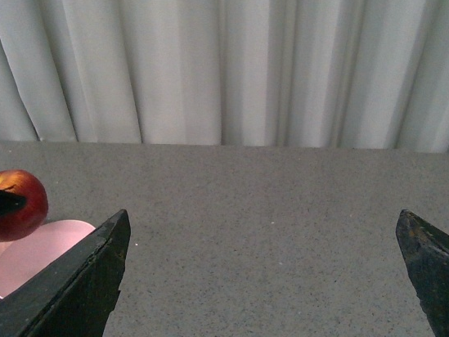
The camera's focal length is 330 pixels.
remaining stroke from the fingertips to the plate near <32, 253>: 22.1 centimeters.
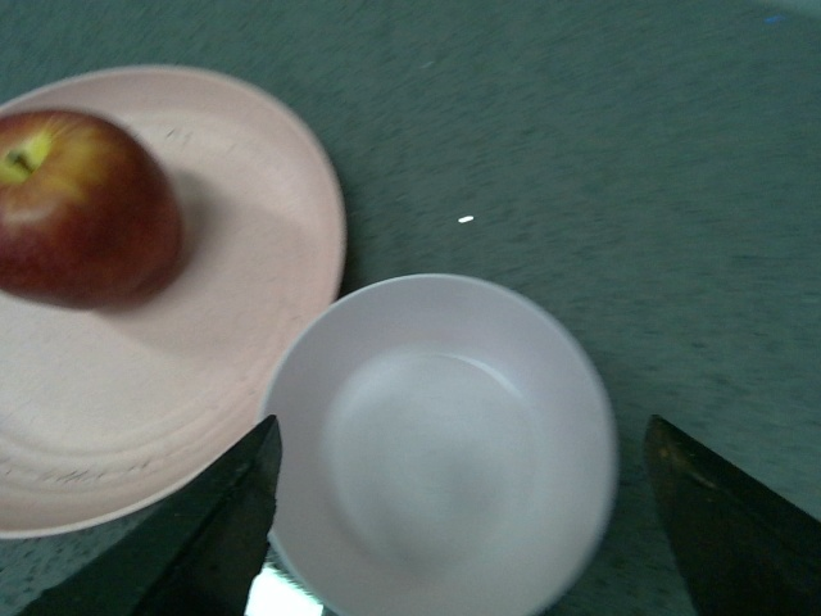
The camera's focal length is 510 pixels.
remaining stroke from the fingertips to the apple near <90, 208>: 10.4 centimeters.
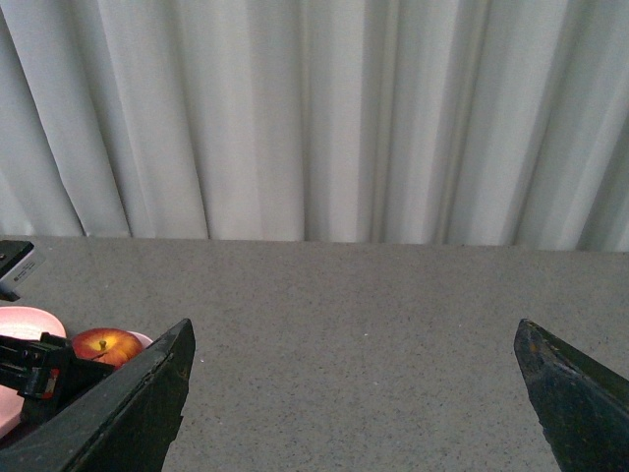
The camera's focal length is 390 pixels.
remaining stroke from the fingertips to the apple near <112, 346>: 19.1 centimeters.
